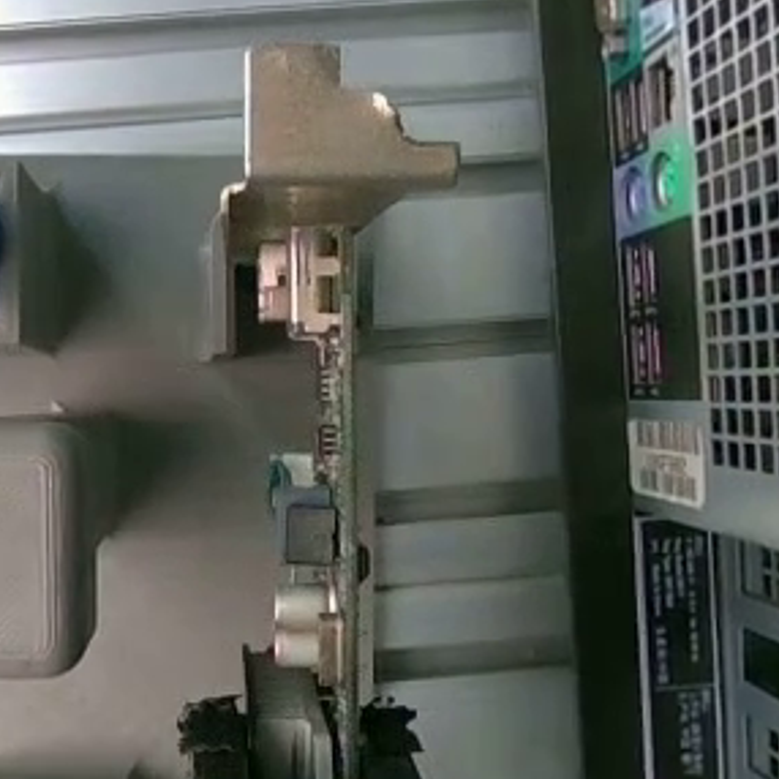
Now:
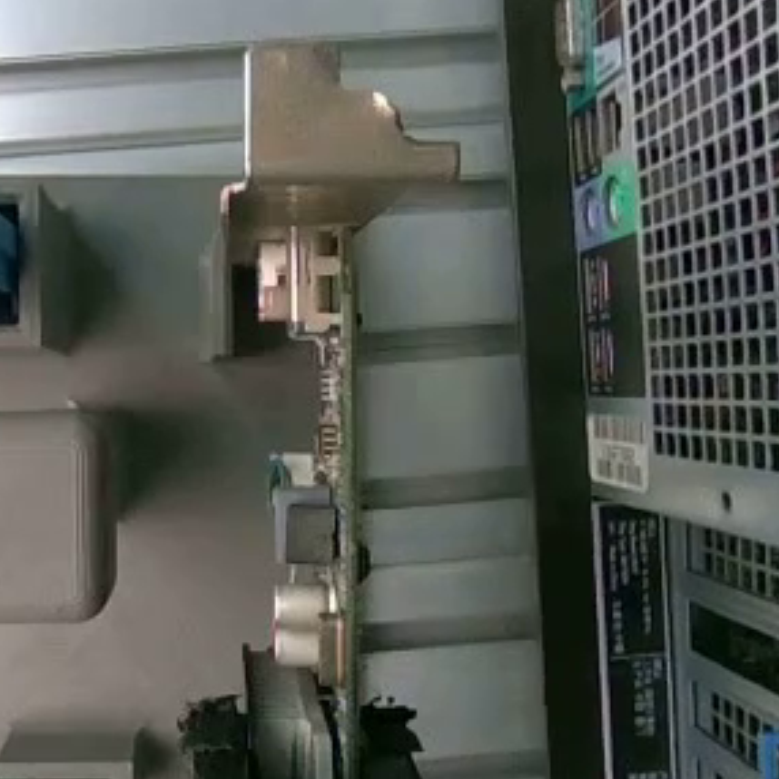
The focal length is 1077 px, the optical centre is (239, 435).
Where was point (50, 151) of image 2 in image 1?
[42, 128]
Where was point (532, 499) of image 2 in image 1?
[565, 514]
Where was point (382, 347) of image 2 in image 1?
[395, 344]
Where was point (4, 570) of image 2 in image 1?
out of view
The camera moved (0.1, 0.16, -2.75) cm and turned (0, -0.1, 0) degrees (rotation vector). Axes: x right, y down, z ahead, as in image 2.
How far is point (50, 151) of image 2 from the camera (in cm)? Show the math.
Match in image 1: (42, 128)
Lens distortion: small
With the camera's turn undone = (42, 128) rotated by (0, 0.1, 0) degrees = (44, 128)
Parallax in y = 128 - 151 = -23 px
Pixels from centre = 128 - 435 = -307 px
Depth = (focal length * move down - pixels from centre * move ahead) / parallax = (1077 * 0.16 - (-307) * (-2.75)) / (-23) = (172.32 - 844.25) / (-23) = -671.93 / (-23) = 29.2 cm
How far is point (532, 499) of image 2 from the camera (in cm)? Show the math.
Match in image 1: (565, 514)
Lens distortion: small
With the camera's turn undone = (565, 514) rotated by (0, 0.1, 0) degrees = (567, 514)
Parallax in x = 567 - 532 = 35 px
Pixels from centre = 567 - 239 = 328 px
Depth = (focal length * move right - pixels from centre * move ahead) / parallax = (1077 * 0.1 - 328 * (-2.75)) / 35 = (107.7 - (-902)) / 35 = 1009.7 / 35 = 28.8 cm
